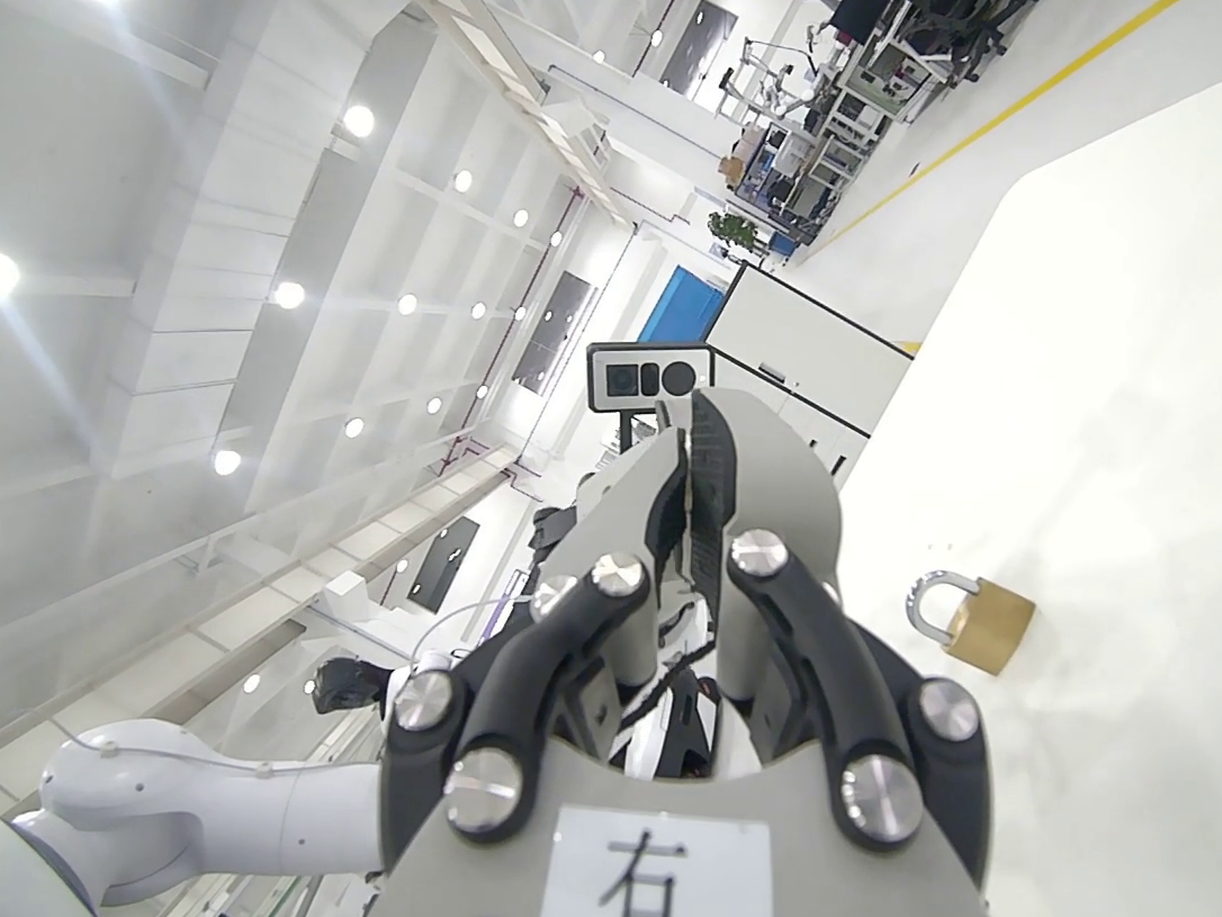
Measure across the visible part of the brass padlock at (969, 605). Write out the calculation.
True span ≈ 4.4 cm
Edge pixels: (947, 654), (982, 579)
Apparent span = √((982 − 947)² + (654 − 579)²) = 83 px
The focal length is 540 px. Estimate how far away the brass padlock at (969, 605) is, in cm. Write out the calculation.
Depth = focal length × true span / apparent span = 540 × 4.4 / 83 = 28.6 cm
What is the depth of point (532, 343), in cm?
646.7
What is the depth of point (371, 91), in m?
3.441
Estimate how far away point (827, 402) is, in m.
2.330
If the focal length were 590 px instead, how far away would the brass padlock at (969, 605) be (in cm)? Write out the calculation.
Depth = focal length × true span / apparent span = 590 × 4.4 / 83 = 31.3 cm
